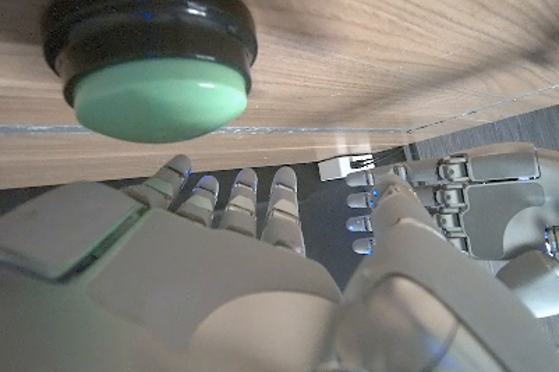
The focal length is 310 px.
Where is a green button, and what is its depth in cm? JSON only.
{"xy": [161, 101], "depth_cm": 11.2}
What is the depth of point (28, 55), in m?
0.132
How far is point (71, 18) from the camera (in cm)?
10.5
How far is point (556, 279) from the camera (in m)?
0.221
